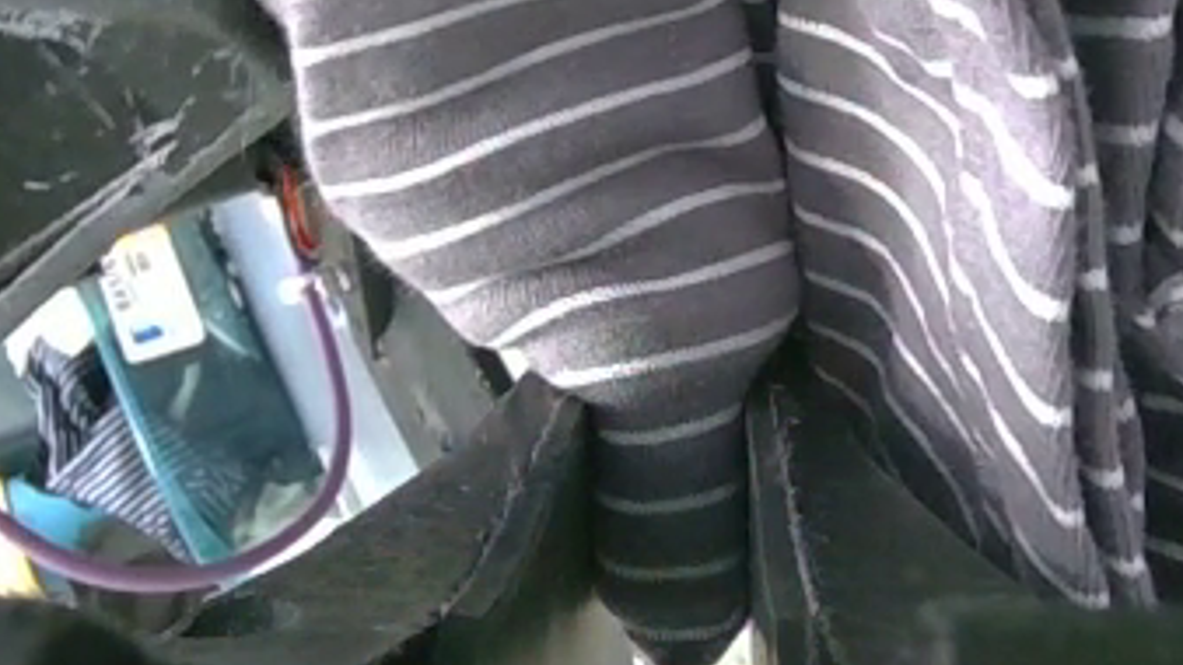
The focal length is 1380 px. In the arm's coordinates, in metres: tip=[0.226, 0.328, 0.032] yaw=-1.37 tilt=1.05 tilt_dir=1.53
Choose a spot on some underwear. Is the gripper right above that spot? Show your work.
Underwear: pixel (631, 155)
Going straight down, the gripper lands at: (829, 294)
Gap right in the image ~ 0.011 m, after correcting for the viewing angle (in raw pixels, the point is left of the landing spot)
Gap up in the image ~ 0.037 m
Image right, in the arm's axes = (cos(yaw), sin(yaw)) = (cos(-1.37), sin(-1.37)) = (0.199, -0.980)
Image up, in the arm's axes = (-sin(yaw), cos(yaw)) = (0.980, 0.199)
Move = gap right * image right + gap up * image up = 0.011 * (0.199, -0.980) + 0.037 * (0.980, 0.199) = (0.038, -0.003) m
Goal = tip + move = (0.226, 0.328) + (0.038, -0.003) = (0.264, 0.325) m
Distance to move = sqrt(0.038**2 + (-0.003)**2) = 0.038 m
Lined up (within 0.02 m)? 0.038 >= 0.02, so no
